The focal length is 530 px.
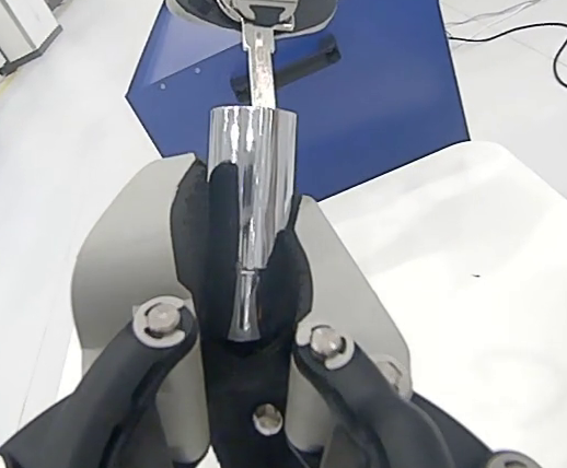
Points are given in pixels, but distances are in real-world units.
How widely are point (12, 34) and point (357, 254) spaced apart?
6.622 m

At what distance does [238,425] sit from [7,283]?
232.0 cm

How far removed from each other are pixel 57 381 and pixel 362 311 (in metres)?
1.661

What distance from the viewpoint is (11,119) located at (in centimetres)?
422.5

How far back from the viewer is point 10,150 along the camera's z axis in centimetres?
354.7

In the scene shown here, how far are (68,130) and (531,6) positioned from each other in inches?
108.50

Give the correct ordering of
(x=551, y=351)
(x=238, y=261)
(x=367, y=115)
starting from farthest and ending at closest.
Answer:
(x=367, y=115), (x=551, y=351), (x=238, y=261)

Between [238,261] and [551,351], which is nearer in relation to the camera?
[238,261]

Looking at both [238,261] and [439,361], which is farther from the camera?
[439,361]

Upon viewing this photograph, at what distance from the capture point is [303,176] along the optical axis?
2.408 ft

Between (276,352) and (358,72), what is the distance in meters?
0.611

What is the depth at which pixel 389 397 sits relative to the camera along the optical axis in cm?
8.1

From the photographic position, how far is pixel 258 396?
10.5 cm

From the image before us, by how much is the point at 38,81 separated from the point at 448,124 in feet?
16.935

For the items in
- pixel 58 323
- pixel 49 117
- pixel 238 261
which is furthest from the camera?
pixel 49 117

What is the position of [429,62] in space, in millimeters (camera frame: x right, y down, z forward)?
(187, -219, 672)

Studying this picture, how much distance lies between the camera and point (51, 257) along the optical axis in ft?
7.018

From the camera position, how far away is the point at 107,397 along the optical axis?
7.5 cm

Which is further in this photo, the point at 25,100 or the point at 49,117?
the point at 25,100

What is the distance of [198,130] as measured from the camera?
0.695m

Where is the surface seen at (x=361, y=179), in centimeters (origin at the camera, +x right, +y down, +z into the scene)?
(11.0, -7.6, 74.5)

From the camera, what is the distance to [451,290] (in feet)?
1.678

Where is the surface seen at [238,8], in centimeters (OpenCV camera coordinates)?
(-1.4, -7.2, 16.3)
